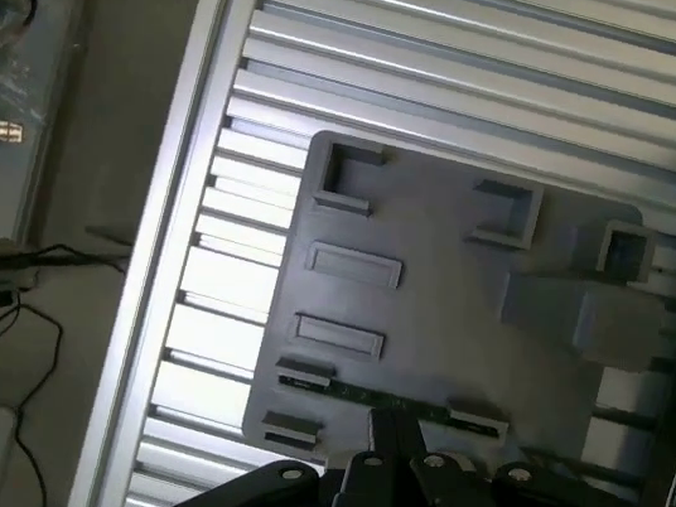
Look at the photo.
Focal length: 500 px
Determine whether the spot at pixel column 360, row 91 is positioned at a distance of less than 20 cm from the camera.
No.
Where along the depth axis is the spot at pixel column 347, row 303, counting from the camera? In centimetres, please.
31.6
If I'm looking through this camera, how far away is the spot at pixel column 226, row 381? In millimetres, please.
330
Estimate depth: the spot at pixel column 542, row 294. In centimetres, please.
23.1
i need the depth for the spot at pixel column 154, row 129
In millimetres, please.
1194
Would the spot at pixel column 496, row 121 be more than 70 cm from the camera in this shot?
No.
